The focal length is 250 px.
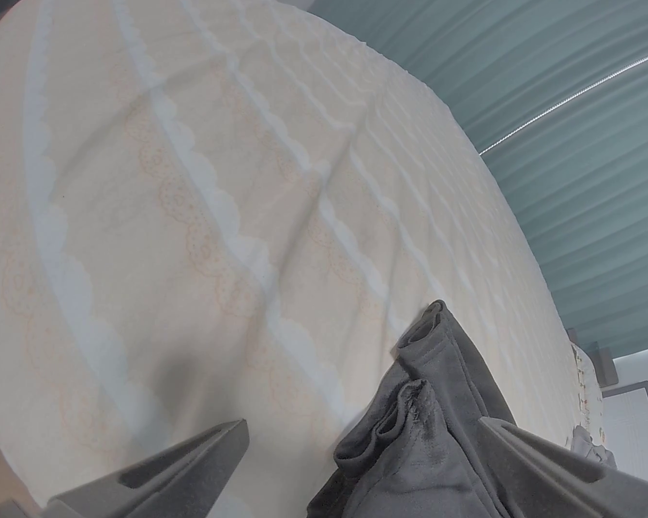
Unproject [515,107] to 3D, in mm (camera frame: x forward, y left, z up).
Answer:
(1023, -966, 860)

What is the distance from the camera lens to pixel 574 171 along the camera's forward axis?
3.072ft

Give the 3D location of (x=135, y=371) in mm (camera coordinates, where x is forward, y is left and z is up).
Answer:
(76, 72, -38)

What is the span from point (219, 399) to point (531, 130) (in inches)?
64.85

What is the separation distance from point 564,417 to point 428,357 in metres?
0.732

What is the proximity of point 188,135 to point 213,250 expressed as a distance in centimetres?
7.7

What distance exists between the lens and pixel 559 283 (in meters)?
1.168

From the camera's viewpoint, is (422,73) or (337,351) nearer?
(337,351)

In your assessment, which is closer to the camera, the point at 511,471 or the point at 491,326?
the point at 511,471

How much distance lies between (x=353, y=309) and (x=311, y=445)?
0.082 metres

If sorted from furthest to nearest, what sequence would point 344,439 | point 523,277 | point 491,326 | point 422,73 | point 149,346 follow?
point 422,73
point 523,277
point 491,326
point 344,439
point 149,346

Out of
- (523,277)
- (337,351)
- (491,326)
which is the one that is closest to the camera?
(337,351)

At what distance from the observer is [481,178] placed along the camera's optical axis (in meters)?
0.692

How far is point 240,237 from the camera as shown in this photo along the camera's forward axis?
0.421 feet

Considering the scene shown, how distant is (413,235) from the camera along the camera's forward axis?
237mm

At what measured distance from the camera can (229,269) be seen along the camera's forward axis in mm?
118

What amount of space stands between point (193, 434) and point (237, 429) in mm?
18

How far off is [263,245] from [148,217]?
5.7cm

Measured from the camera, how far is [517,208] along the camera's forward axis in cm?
121.7

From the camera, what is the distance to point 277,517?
2.87 inches

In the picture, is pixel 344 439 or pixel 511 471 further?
pixel 344 439

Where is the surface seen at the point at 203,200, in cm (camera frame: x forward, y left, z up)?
(12.5, 6.2, 3.1)

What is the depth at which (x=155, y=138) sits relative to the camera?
12.3 cm
